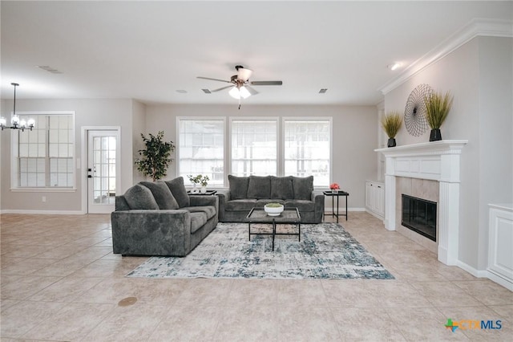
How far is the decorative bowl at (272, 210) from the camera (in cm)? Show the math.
Edges: (263, 209), (283, 209)
Actual size ≈ 30.5 cm
Apparent size = 283 − 263 = 20 px
Focal length ≈ 270 px
Distance from the camera = focal length × actual size / apparent size = 270 × 30.5 / 20 = 411.8 cm
